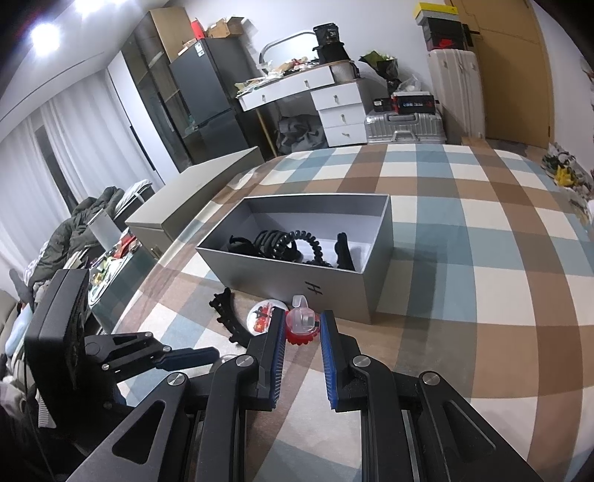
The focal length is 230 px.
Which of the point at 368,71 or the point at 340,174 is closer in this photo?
the point at 340,174

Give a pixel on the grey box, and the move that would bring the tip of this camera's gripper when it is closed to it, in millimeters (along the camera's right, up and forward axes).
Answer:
(297,274), offset (-6, 23, 42)

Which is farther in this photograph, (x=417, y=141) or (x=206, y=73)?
(x=206, y=73)

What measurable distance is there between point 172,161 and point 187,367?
302.1 centimetres

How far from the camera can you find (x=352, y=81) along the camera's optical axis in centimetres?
116.3

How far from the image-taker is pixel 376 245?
0.158 metres

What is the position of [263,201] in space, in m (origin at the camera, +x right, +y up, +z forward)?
(-0.049, 0.068, 0.270)

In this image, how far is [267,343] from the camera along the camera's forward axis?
0.285 ft

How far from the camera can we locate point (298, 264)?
0.161 meters

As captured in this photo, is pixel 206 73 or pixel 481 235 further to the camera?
pixel 206 73

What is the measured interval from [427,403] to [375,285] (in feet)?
0.406

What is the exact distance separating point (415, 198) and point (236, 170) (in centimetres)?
44.3

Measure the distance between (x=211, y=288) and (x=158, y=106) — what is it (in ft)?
9.121

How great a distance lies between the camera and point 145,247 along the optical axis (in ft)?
2.274

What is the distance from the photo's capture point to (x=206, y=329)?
0.227m

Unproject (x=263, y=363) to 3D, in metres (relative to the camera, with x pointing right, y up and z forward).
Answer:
(-0.015, -0.038, 0.076)

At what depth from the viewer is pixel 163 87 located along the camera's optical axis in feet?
5.195

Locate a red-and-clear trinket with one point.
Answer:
(302, 323)

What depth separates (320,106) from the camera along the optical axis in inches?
53.59
